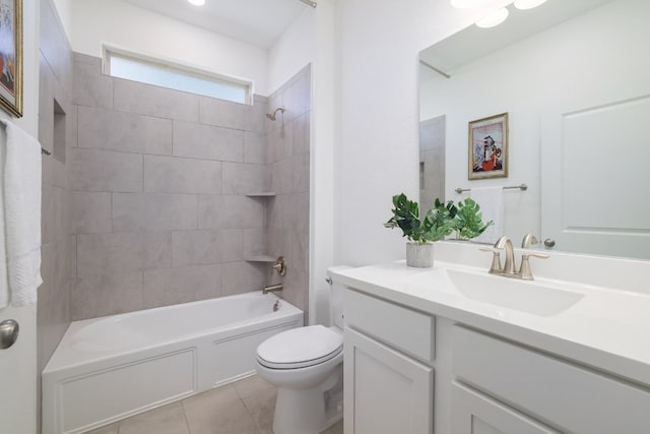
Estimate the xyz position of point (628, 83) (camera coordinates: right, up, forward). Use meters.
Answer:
(0.96, 0.42, 0.86)

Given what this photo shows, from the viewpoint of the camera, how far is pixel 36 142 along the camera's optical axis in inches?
33.1

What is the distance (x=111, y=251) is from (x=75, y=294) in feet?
1.17

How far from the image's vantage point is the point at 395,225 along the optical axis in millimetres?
1335

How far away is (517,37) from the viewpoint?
3.66ft

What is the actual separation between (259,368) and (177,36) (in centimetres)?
262

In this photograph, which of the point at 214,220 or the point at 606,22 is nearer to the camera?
the point at 606,22

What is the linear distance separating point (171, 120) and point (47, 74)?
89 centimetres

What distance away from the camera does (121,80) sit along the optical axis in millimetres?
2074

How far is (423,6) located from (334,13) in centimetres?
89

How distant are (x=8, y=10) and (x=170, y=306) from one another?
6.59 feet

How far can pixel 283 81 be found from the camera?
96.1 inches

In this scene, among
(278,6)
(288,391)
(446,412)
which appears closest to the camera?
(446,412)

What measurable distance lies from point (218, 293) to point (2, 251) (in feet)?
6.45

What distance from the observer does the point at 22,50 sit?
2.96ft

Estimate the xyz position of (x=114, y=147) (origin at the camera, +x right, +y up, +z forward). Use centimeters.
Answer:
(-160, 52, 206)

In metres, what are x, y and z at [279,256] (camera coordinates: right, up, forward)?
(-0.41, -0.36, 2.46)

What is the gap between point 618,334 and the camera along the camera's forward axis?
548mm

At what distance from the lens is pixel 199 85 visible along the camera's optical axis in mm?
2438

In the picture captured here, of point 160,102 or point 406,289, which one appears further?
point 160,102

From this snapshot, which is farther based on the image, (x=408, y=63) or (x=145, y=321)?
(x=145, y=321)

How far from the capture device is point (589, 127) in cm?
94

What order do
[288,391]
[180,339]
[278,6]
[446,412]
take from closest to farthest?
1. [446,412]
2. [288,391]
3. [180,339]
4. [278,6]
